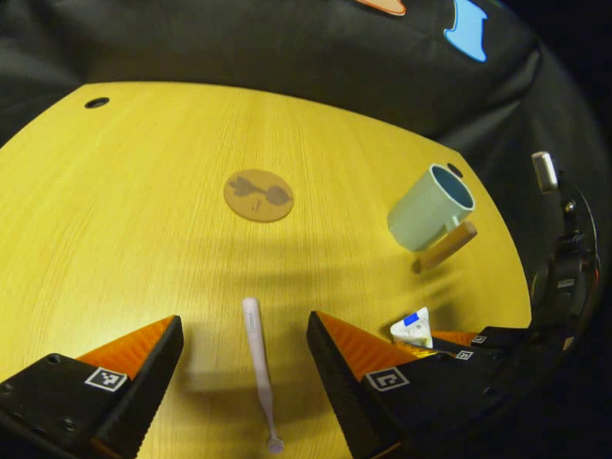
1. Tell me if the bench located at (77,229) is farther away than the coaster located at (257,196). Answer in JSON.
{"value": false}
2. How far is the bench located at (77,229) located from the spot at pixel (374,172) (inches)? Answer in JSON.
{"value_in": 17.5}
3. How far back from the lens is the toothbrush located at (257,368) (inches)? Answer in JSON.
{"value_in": 6.7}
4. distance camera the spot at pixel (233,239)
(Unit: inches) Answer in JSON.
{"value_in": 9.4}
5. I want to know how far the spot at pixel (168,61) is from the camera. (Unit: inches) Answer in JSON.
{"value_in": 13.2}
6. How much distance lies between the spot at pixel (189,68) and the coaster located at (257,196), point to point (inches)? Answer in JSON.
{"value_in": 15.2}
